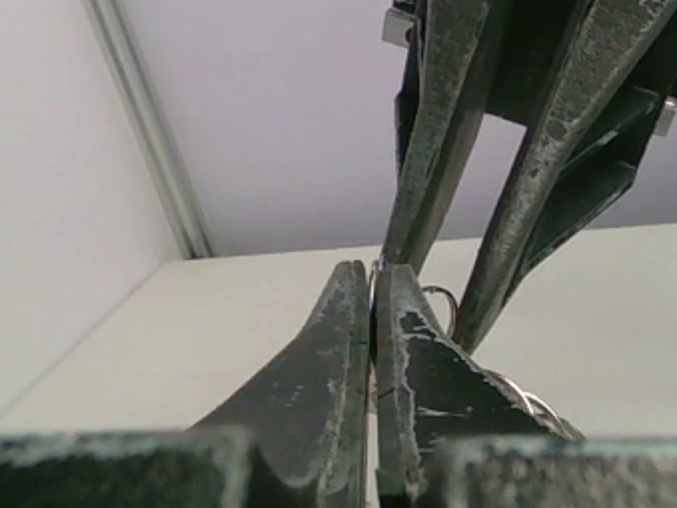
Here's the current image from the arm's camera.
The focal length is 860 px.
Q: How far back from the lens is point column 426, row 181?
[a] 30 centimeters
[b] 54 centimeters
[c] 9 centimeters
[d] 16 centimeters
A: d
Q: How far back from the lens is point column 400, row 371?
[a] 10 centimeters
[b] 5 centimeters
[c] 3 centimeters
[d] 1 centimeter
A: a
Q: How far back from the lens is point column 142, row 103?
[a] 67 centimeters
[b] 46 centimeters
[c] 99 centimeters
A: c
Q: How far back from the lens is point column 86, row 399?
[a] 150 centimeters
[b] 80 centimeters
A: b
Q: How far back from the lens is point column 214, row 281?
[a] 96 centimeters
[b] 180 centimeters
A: a
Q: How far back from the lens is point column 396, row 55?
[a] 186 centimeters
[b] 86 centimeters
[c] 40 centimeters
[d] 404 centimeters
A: b
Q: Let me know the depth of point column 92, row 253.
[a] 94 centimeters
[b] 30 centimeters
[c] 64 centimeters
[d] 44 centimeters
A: a
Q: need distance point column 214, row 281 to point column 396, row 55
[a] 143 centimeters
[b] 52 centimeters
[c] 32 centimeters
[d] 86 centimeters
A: c
